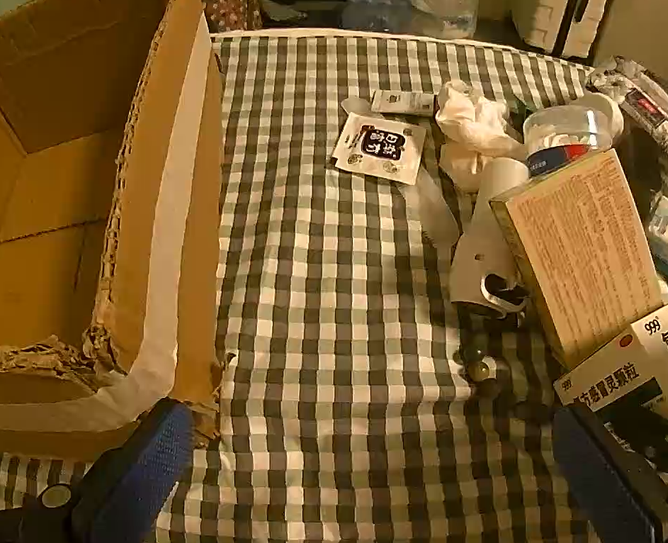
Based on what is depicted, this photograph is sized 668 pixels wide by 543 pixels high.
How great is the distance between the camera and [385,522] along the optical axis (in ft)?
0.641

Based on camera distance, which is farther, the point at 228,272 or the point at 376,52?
the point at 376,52

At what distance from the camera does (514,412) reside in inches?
8.73

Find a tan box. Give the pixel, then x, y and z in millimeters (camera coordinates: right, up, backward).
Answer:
(580,248), at (129, 13, -203)

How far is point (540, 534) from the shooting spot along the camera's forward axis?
18.1 cm

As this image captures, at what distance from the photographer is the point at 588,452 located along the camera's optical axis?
8.0cm

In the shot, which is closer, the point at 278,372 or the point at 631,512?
the point at 631,512

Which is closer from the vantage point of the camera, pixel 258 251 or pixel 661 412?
pixel 661 412

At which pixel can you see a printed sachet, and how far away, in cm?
[381,144], 32.7 cm

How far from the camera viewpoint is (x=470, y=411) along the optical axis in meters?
0.225

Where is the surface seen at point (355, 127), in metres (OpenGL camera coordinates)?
(0.016, 0.116, -0.338)

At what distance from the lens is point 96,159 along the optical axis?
0.338m

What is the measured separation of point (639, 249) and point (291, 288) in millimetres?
208

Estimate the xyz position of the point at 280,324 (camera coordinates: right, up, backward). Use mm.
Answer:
(-32, -31, -258)

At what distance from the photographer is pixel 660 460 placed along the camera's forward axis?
0.417 ft

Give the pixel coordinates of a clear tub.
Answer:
(567,131)

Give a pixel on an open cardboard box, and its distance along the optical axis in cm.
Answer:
(34, 191), 32.6 cm

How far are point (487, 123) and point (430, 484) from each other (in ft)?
0.824

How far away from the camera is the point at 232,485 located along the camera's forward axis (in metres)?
0.209

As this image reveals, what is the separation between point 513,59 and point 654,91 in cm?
15.2

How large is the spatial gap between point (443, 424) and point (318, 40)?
1.230 ft
